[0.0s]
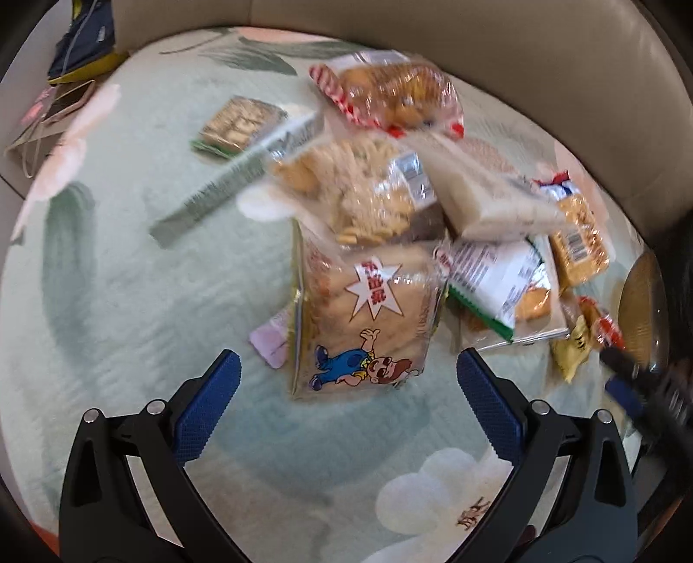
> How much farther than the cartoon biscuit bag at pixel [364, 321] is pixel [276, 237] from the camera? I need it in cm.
4.6
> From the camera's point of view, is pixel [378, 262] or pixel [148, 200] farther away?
pixel [148, 200]
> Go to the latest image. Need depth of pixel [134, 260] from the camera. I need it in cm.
12.8
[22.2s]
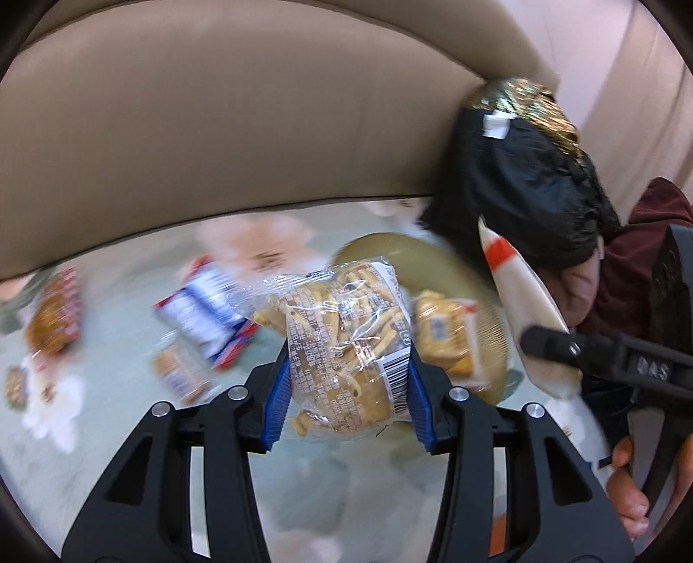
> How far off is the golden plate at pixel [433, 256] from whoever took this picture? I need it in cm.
37.4
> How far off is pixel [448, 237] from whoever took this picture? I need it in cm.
48.0
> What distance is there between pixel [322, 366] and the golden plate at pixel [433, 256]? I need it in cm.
31.6
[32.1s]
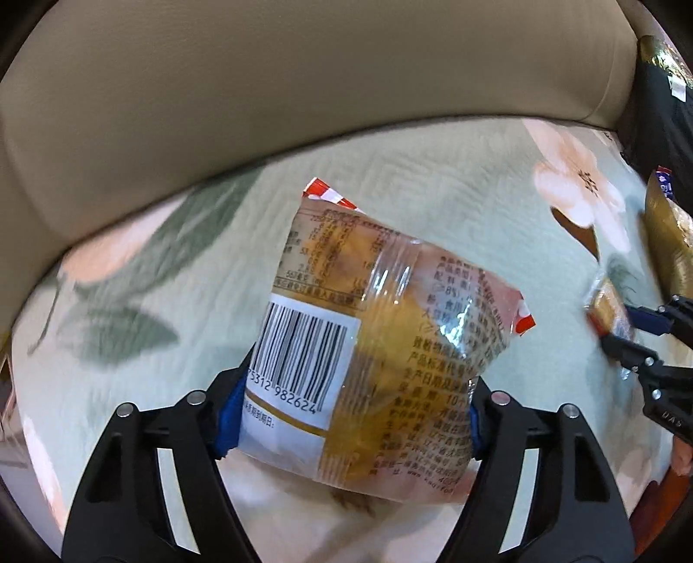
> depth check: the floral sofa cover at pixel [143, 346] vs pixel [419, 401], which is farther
floral sofa cover at pixel [143, 346]
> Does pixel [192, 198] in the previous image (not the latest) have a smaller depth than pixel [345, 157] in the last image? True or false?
False.
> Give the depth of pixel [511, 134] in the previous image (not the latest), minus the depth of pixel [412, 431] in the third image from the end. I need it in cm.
19.7
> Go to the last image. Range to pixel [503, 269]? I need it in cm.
14.3
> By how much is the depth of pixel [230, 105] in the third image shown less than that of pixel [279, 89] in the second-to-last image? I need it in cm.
15.3
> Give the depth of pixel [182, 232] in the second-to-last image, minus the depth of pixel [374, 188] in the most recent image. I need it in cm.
16.1
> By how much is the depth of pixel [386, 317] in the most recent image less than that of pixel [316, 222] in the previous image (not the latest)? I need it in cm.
35.2
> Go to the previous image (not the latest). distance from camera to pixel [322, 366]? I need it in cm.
9.6
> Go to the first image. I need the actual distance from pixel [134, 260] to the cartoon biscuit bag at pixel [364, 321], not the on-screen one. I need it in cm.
14.4
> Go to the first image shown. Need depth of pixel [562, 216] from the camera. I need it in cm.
12.7
